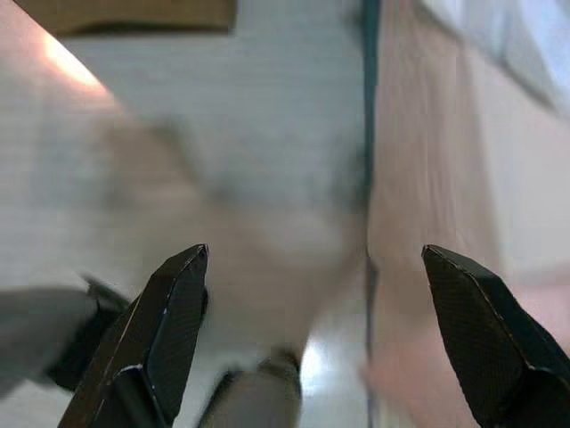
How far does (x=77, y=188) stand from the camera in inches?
33.57

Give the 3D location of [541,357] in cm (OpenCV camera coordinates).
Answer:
(4.7, 2.7, 6.6)

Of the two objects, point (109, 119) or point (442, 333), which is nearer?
point (442, 333)

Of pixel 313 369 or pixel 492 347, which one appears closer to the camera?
pixel 492 347

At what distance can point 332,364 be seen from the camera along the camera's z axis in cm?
63.6

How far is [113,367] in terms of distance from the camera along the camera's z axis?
6.5 centimetres

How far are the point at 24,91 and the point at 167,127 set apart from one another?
1.189 feet

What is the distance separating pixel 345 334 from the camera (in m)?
0.654

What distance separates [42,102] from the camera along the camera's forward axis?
0.875 metres

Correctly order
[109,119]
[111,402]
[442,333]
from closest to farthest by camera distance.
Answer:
1. [111,402]
2. [442,333]
3. [109,119]

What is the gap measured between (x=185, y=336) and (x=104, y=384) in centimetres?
2.4

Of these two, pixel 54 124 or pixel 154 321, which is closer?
pixel 154 321

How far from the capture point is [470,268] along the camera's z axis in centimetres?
9.0

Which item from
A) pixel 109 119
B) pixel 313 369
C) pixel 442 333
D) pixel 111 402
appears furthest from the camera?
pixel 109 119

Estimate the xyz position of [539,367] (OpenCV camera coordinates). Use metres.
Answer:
(0.046, 0.028, 0.064)

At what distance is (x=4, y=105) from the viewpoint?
0.877m

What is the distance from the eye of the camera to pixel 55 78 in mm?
875

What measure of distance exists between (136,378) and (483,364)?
0.072 meters

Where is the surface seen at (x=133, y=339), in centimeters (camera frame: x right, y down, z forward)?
(-3.0, 2.6, 7.1)

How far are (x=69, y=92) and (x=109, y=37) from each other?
0.553ft

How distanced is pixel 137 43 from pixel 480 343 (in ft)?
3.320

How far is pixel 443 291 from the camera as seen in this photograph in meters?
0.100

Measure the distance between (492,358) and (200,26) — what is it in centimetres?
98.6
